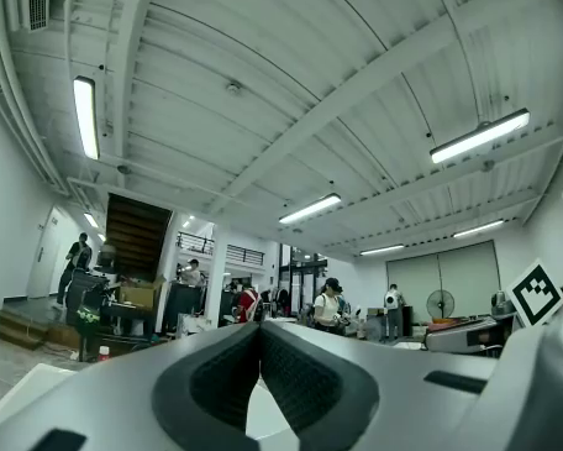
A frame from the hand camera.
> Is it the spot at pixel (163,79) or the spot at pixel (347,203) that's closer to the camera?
The spot at pixel (163,79).
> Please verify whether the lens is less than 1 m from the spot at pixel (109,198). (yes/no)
No.
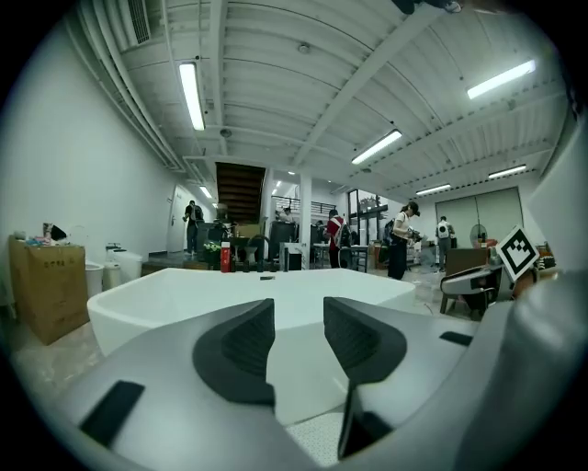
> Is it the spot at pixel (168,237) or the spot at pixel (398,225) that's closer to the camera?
The spot at pixel (398,225).
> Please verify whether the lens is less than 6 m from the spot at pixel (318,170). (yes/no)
Yes.
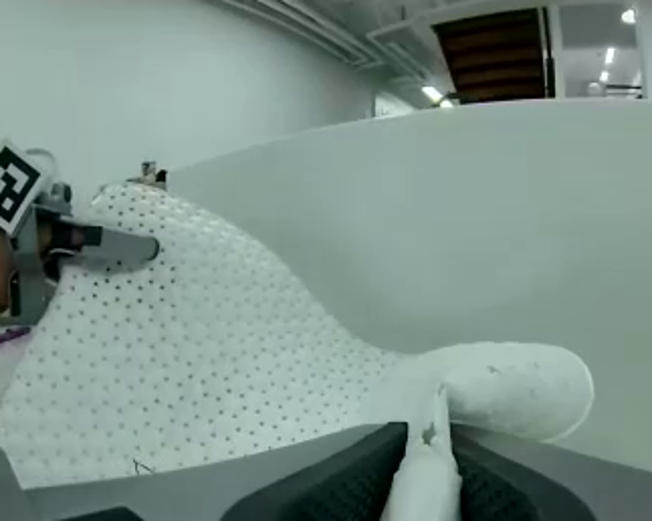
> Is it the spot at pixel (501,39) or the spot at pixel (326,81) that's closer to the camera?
The spot at pixel (501,39).
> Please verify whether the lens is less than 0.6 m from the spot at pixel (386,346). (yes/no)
Yes.
